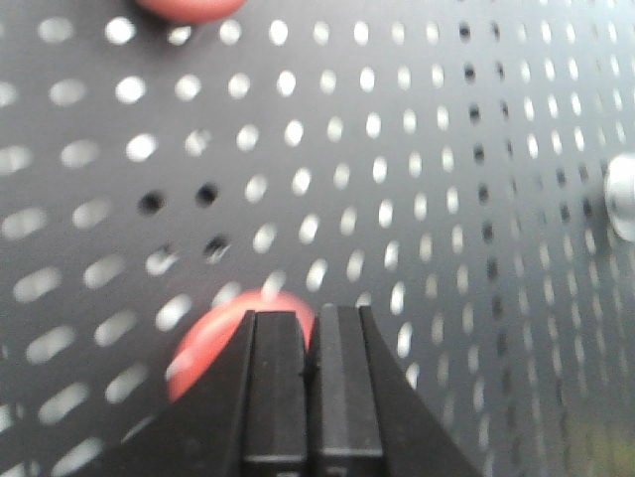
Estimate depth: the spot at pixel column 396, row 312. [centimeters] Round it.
18 centimeters, roughly.
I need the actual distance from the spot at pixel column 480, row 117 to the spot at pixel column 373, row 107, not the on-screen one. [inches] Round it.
Best guess: 2 inches.
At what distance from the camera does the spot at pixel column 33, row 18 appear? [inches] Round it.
The spot at pixel column 33, row 18 sits about 5 inches away.
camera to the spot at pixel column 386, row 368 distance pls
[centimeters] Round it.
Roughly 9 centimeters from the viewpoint.
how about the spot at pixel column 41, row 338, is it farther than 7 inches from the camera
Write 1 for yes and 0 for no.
0
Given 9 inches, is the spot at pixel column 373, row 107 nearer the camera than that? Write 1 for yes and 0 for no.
1
